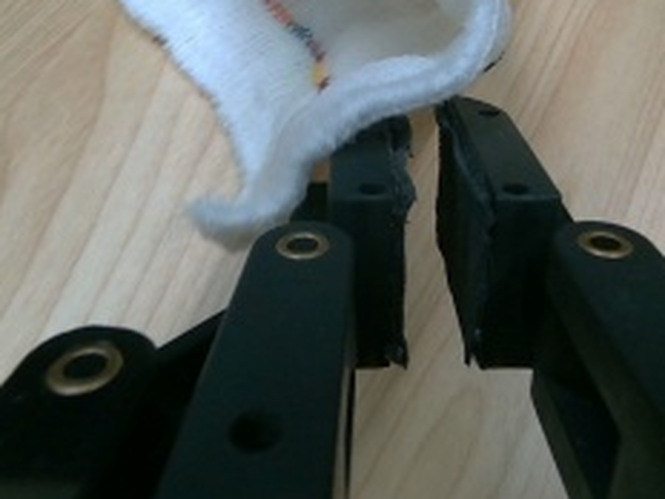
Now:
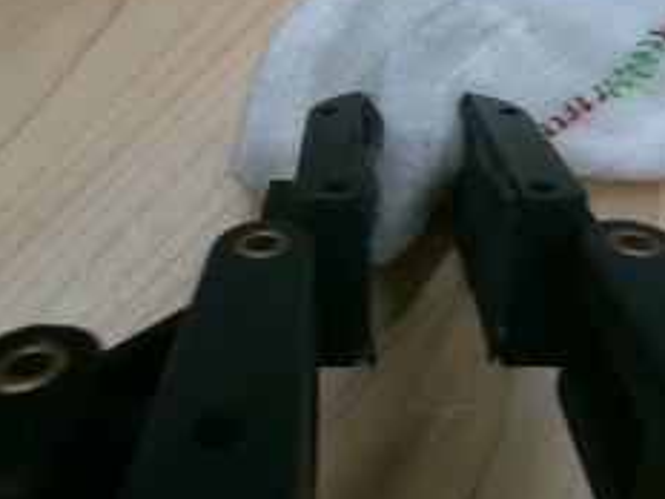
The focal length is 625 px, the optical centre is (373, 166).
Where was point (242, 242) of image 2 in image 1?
on the gripper
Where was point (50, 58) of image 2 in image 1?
out of view
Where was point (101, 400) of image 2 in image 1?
on the gripper
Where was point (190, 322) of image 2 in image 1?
on the gripper
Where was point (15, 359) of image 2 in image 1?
on the gripper
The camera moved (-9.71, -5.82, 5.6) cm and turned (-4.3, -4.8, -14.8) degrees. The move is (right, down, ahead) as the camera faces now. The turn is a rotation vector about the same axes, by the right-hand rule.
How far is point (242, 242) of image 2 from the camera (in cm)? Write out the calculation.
Same point in image 1: it moves with the camera, so can't triangulate
Depth by eye ≈ 7.2 cm
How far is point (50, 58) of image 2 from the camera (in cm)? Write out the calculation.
Same point in image 1: out of view, so can't triangulate
Depth by eye ≈ 12.4 cm
